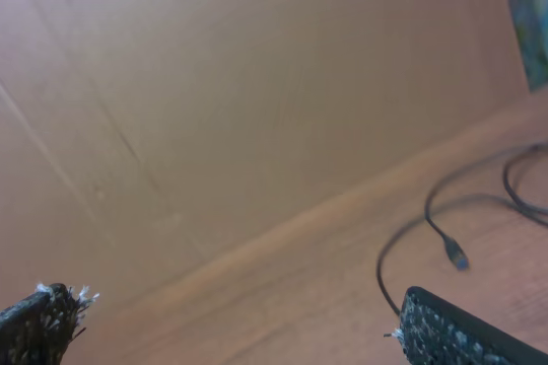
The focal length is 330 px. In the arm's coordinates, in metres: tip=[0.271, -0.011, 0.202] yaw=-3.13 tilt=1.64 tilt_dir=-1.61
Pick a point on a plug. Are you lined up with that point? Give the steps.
Plug: pixel (456, 254)
Going straight down, the gripper lands: below the image
Offset right in the image ≈ 0.133 m
Offset up in the image ≈ 0.222 m
Image right, in the arm's axes = (cos(yaw), sin(yaw)) = (cos(-3.13), sin(-3.13)) = (-1.000, -0.012)
Image up, in the arm's axes = (-sin(yaw), cos(yaw)) = (0.012, -1.000)
Move = offset right × image right + offset up × image up = 0.133 × (-1.000, -0.012) + 0.222 × (0.012, -1.000) = (-0.130, -0.224) m
New position = tip + move = (0.271, -0.011) + (-0.130, -0.224) = (0.141, -0.235) m
Distance to move = √((-0.130)² + (-0.224)²) = 0.259 m
Lined up (within 0.02 m)? 0.259 ≥ 0.02, so no
